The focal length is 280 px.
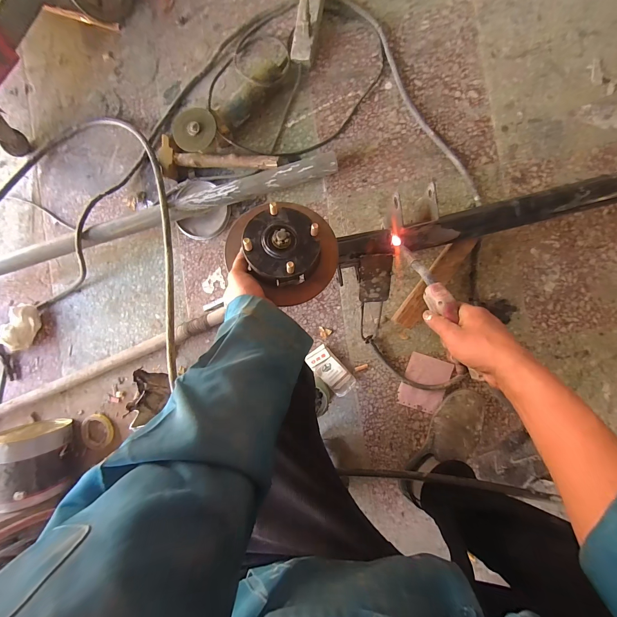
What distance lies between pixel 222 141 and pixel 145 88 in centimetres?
32.1

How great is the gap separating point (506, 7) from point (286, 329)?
91.6 cm

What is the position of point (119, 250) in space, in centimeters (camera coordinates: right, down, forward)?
(-53.0, -16.3, 77.0)

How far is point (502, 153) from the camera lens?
0.63m

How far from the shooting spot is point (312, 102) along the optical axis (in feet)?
2.29

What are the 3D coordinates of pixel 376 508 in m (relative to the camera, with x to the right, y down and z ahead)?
(0.162, 0.474, 0.655)

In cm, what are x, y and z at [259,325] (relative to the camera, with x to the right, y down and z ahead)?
(-6.8, 2.3, 38.0)

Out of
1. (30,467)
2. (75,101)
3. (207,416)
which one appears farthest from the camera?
(75,101)

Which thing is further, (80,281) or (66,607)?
(80,281)

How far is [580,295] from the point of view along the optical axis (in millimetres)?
604

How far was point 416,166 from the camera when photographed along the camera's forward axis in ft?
2.17

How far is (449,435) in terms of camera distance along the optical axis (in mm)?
577

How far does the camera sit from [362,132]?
678 mm

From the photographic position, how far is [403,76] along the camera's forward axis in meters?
0.67

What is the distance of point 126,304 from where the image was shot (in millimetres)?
764

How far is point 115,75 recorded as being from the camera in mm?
775

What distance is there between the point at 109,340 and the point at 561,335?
1.12 metres

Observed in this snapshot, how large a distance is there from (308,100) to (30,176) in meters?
0.83

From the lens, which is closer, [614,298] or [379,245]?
[379,245]

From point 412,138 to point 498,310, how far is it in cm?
45.2

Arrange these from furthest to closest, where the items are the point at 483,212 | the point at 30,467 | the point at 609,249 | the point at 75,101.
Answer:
1. the point at 75,101
2. the point at 30,467
3. the point at 609,249
4. the point at 483,212

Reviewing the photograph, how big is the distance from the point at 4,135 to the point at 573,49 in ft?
4.69

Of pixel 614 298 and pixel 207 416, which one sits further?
pixel 614 298
